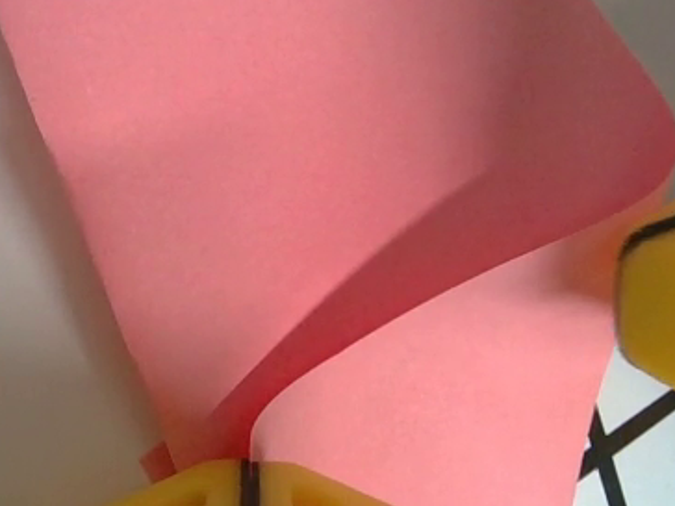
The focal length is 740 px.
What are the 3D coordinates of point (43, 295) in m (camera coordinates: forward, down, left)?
(0.083, 0.005, 0.035)

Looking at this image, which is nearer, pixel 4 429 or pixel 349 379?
pixel 4 429

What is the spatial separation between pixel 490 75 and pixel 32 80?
0.234 ft

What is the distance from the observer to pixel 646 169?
0.139 metres

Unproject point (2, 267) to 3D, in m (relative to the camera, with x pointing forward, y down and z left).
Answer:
(0.081, 0.002, 0.039)

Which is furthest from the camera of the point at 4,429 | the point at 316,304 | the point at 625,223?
the point at 625,223

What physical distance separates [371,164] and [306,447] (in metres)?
0.041

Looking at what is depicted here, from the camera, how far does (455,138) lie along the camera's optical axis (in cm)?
11.5

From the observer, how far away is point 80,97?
84 millimetres

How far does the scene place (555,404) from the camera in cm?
12.3

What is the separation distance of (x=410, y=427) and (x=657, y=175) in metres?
0.069

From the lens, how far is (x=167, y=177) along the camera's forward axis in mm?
90

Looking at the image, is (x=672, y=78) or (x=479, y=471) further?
(x=672, y=78)

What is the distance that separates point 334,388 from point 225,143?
1.42 inches

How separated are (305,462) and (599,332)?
5.8 cm

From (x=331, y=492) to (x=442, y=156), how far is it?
54 mm

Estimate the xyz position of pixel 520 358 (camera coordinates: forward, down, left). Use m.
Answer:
(0.118, 0.016, -0.028)

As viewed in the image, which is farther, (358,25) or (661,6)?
(661,6)

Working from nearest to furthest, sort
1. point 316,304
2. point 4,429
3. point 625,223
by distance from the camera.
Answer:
point 4,429 < point 316,304 < point 625,223

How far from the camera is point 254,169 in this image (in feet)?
0.317

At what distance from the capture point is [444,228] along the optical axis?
11.3cm

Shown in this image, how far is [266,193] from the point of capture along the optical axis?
0.097 metres

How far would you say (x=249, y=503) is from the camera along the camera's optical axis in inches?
3.09
